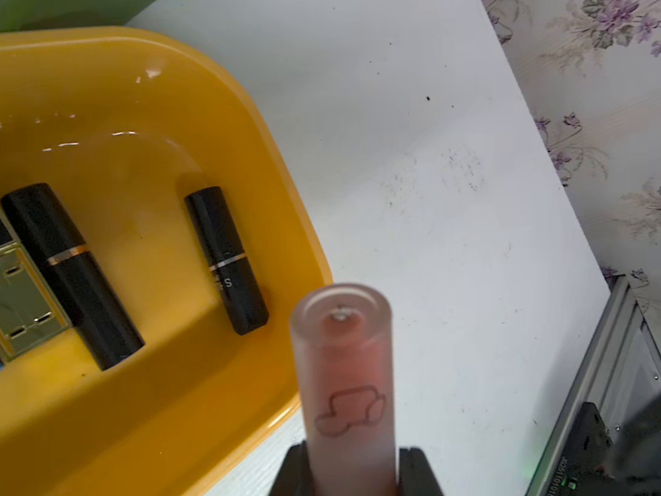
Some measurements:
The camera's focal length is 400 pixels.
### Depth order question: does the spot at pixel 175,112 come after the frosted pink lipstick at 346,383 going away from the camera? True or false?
True

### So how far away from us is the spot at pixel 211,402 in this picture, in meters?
About 0.206 m from the camera.

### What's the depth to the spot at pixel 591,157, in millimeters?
Maybe 507 mm.

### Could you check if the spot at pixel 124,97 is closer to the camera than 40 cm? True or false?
True

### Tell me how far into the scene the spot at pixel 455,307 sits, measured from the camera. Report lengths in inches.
Roughly 13.4 in from the viewpoint.

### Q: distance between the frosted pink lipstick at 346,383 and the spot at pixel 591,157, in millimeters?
They're about 577 mm apart.

